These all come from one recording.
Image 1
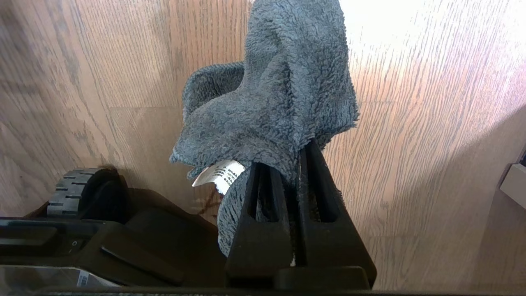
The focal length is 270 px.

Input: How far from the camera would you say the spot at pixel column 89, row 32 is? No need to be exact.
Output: Around 41 centimeters
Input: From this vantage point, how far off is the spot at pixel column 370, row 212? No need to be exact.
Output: Around 56 centimeters
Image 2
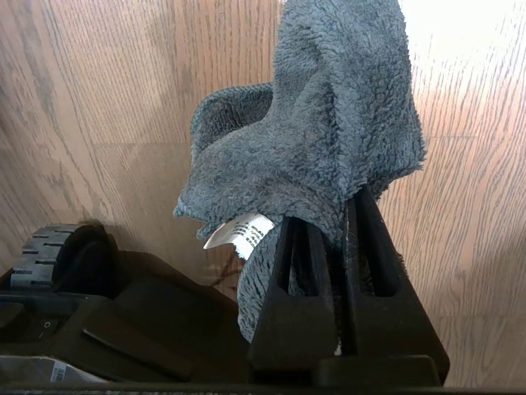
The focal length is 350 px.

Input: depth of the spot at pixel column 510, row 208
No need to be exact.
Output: Around 46 centimeters
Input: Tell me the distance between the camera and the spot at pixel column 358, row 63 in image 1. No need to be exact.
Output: Around 42 centimeters
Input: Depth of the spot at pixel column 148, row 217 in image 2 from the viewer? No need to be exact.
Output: Around 54 centimeters
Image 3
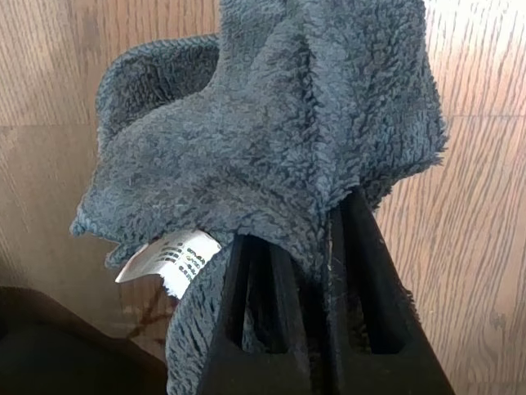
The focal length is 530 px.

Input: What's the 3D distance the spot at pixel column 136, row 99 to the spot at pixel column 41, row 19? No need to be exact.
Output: Around 33 centimeters
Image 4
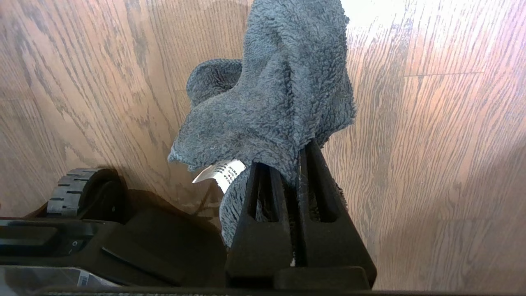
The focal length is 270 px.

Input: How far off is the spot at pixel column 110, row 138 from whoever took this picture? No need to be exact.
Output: Around 49 centimeters
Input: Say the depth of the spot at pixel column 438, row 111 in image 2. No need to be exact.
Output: Around 41 centimeters
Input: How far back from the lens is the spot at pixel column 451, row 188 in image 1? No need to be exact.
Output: Around 53 centimeters
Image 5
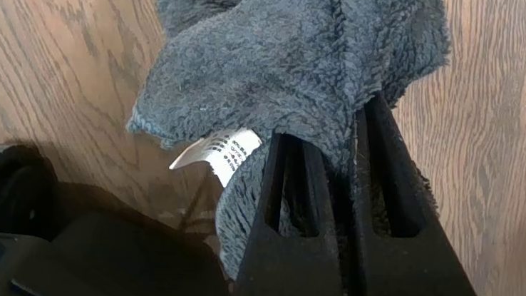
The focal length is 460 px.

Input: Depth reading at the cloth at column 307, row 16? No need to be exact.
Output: Around 11 centimeters
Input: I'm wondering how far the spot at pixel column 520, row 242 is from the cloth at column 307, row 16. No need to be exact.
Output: Around 56 centimeters
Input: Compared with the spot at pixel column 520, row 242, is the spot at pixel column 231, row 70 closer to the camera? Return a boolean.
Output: True
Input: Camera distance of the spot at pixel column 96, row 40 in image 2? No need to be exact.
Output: Around 44 centimeters
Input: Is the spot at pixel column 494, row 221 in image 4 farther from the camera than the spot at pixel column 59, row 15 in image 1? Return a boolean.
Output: True
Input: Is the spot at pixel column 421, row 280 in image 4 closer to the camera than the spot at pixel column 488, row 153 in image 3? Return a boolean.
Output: False
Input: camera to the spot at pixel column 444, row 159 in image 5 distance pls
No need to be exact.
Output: Around 50 centimeters
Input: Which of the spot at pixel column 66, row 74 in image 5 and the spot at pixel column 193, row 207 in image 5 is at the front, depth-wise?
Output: The spot at pixel column 66, row 74 in image 5
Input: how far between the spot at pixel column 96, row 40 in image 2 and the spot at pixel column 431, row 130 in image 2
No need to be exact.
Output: Around 42 centimeters
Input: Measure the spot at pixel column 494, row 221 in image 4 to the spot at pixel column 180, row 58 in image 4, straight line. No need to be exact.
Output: Around 71 centimeters
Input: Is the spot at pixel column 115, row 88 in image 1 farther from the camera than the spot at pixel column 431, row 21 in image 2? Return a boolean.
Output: True
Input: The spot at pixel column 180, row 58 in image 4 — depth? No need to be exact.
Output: Around 42 centimeters
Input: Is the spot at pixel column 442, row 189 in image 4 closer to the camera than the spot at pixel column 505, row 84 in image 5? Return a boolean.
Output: False
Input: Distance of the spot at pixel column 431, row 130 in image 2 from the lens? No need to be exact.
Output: Around 43 centimeters
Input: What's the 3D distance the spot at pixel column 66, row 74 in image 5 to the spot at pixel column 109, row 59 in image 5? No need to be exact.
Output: Around 5 centimeters
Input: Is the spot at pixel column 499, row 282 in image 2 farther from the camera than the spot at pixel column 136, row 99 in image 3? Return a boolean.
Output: True
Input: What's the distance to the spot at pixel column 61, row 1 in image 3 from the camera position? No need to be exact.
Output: Around 42 centimeters
